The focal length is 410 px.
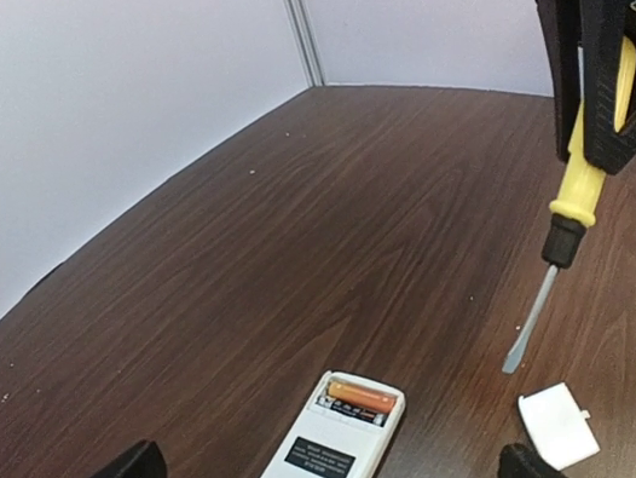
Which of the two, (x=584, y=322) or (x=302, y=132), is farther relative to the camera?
(x=302, y=132)

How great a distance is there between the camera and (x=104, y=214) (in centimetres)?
57.7

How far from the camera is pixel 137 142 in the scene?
60.0cm

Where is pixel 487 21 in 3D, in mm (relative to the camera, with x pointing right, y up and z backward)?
(264, 346, -542)

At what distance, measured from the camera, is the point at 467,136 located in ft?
1.552

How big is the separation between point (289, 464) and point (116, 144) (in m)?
0.553

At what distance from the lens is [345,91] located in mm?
733

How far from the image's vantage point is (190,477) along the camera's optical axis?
22.0 cm

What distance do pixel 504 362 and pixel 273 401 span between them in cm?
15.1

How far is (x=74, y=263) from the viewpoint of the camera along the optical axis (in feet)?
1.622

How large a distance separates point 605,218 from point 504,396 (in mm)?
202

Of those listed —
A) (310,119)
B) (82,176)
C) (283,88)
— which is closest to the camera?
(82,176)

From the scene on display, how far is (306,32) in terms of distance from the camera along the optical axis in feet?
2.569

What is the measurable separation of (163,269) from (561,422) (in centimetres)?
38.8

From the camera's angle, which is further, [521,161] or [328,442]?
[521,161]

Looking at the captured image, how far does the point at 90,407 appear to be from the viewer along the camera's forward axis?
0.285 m

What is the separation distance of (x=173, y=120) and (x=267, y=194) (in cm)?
28.0

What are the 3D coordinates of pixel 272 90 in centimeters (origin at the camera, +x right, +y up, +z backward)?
(-9.1, 29.7, -77.6)

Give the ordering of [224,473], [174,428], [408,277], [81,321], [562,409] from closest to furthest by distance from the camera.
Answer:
[562,409] < [224,473] < [174,428] < [408,277] < [81,321]

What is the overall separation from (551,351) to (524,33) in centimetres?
51.0

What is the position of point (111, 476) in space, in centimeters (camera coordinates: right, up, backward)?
(-4.6, -5.1, -7.1)

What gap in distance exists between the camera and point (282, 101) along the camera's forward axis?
80.4 cm
